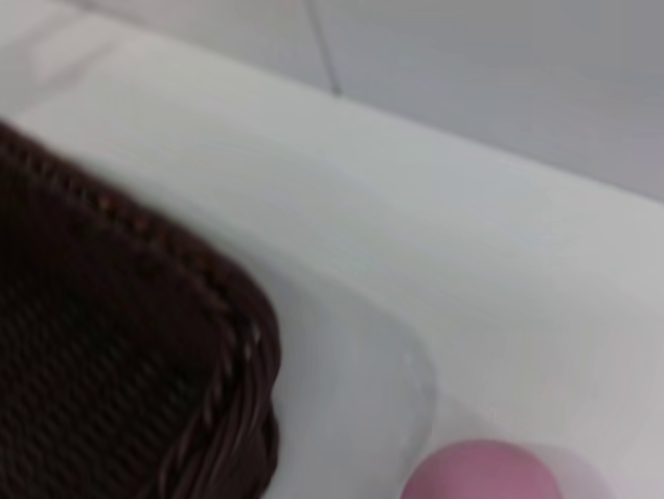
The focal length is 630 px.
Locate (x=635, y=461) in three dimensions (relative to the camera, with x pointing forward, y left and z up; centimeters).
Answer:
(24.7, -11.8, -8.2)

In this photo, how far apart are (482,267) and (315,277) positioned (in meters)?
0.09

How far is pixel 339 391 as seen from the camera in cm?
29.6

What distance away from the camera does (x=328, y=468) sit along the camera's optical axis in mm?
278

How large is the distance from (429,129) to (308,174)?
0.248ft

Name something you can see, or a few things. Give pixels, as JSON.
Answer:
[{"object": "peach", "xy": [483, 474]}]

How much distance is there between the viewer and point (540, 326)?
290 mm

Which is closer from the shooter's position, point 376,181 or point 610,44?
point 610,44

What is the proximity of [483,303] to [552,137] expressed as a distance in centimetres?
9.1

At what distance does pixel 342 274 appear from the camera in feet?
1.10

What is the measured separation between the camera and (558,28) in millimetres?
267

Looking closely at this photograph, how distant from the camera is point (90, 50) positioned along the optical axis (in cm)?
51.3

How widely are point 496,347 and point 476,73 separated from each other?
13.4cm

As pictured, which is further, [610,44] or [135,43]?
[135,43]

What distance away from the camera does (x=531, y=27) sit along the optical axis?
27.4 cm

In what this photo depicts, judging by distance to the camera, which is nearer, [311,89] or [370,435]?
[370,435]

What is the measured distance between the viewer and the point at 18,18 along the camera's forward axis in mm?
576

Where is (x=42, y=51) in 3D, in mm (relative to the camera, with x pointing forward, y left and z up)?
(534, 241, 164)
